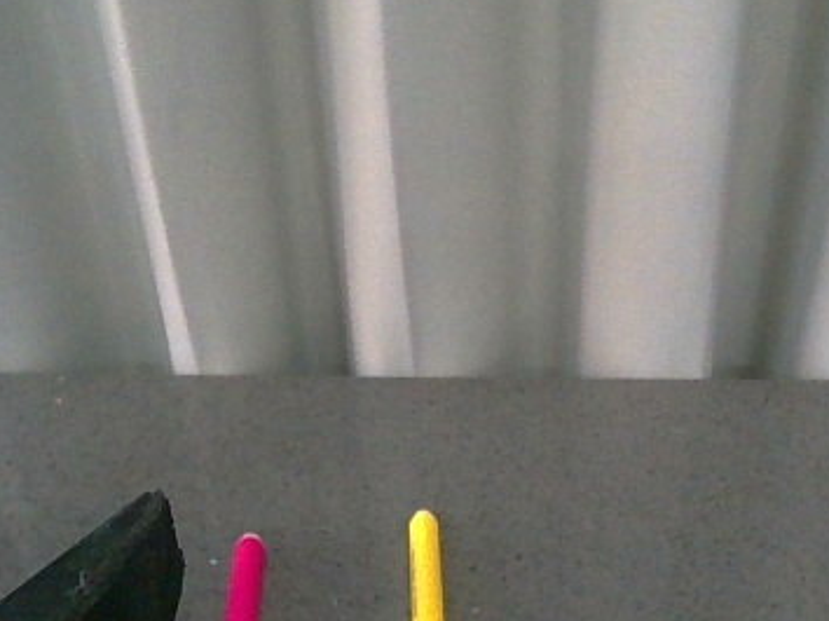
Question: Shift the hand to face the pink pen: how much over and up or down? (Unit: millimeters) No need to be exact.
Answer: left 122, then down 282

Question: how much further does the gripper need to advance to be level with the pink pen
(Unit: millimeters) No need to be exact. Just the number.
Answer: 265

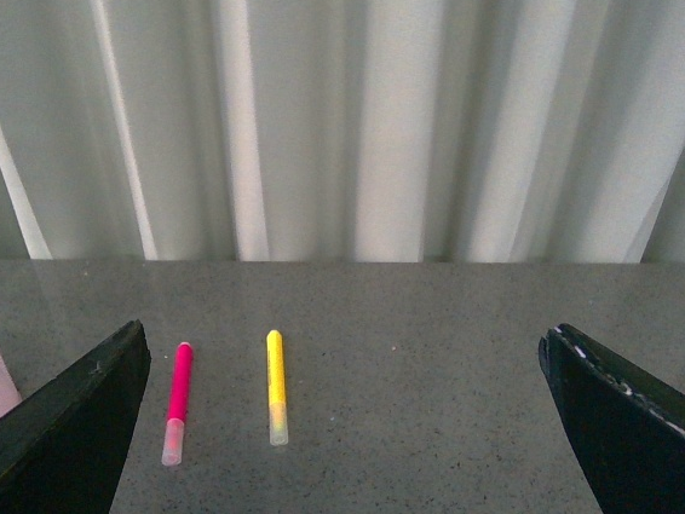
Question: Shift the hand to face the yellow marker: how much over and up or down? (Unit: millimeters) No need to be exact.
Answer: left 28, then down 283

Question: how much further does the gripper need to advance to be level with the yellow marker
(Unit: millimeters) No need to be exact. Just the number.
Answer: 229

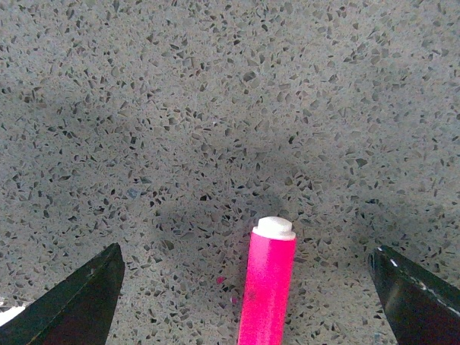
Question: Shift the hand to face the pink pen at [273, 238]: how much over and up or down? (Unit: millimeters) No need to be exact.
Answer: right 11, then up 4

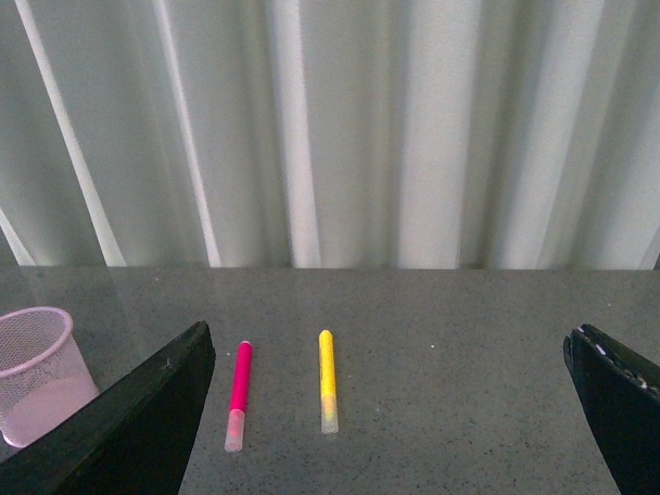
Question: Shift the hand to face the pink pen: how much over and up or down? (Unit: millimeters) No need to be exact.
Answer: left 120, then down 282

